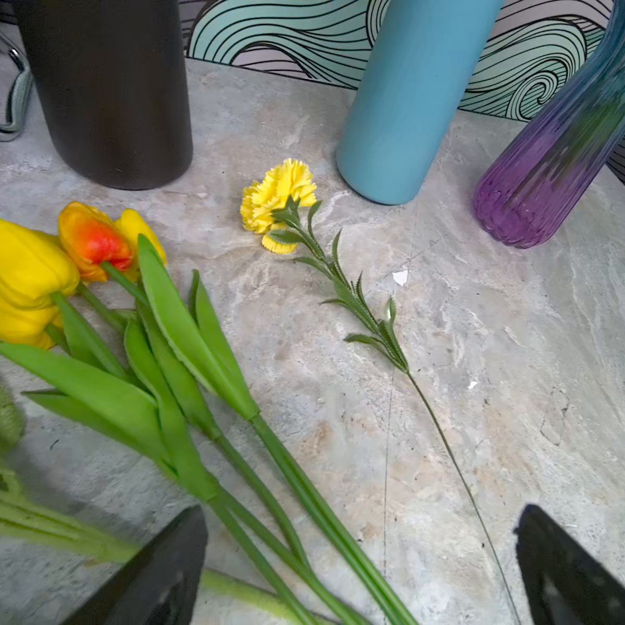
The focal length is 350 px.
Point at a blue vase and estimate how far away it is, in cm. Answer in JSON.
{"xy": [434, 33], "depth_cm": 26.5}
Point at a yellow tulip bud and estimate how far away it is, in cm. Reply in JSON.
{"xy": [14, 324], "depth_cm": 18.7}
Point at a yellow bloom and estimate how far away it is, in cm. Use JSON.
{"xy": [28, 267], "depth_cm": 17.4}
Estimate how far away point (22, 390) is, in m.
0.199
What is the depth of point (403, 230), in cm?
37.8
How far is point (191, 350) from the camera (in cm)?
20.8
